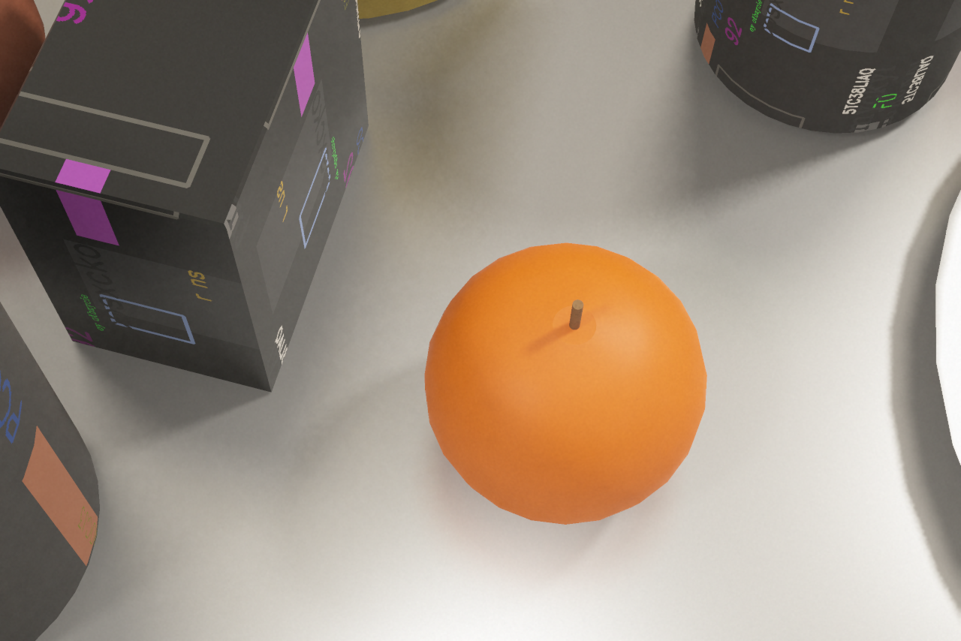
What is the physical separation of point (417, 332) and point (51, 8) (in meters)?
0.159

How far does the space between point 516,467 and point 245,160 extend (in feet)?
0.304

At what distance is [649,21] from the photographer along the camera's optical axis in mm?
451

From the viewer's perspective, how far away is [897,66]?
39.9 centimetres

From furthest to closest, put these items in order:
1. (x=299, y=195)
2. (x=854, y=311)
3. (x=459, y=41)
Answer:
1. (x=459, y=41)
2. (x=854, y=311)
3. (x=299, y=195)

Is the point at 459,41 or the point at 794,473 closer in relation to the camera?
the point at 794,473

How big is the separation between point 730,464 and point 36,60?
201mm

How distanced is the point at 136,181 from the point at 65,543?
0.090 m

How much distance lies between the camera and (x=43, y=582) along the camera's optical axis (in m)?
0.340

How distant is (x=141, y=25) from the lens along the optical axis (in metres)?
0.337

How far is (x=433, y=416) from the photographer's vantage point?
1.148 feet

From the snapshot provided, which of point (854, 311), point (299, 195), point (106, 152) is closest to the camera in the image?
point (106, 152)

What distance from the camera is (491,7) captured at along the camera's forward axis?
45.2cm

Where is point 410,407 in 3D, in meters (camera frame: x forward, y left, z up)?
(0.391, 0.019, -0.023)

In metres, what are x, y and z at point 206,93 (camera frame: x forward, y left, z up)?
(0.329, 0.062, 0.051)

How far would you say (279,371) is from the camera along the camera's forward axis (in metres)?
0.395

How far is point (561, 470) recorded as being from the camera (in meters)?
0.332

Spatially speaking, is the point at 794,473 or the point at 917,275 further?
the point at 917,275

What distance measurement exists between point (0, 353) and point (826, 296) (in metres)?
0.227

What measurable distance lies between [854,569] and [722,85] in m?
0.152

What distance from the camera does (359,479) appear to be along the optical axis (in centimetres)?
38.2

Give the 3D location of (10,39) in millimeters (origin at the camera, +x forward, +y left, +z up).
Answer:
(385, 124, 74)
